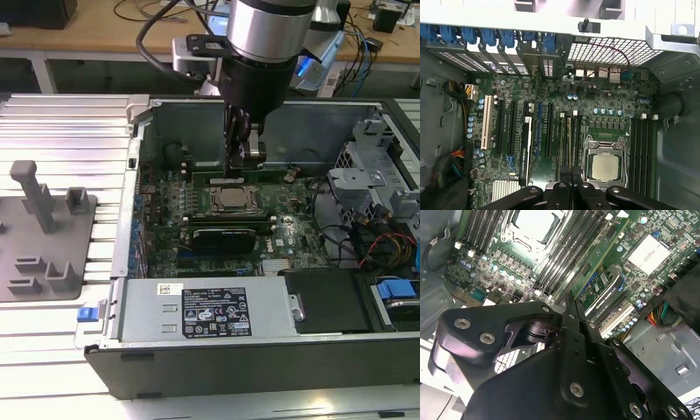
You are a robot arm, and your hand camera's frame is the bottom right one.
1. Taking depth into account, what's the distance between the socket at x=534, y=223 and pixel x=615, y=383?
About 0.228 meters.
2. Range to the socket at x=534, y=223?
Close to 0.234 meters.
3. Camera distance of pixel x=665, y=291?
Roughly 0.268 meters from the viewpoint.
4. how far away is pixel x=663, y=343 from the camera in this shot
Around 0.248 meters.
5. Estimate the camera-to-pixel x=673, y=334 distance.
The camera is 0.240 meters from pixel x=673, y=334.
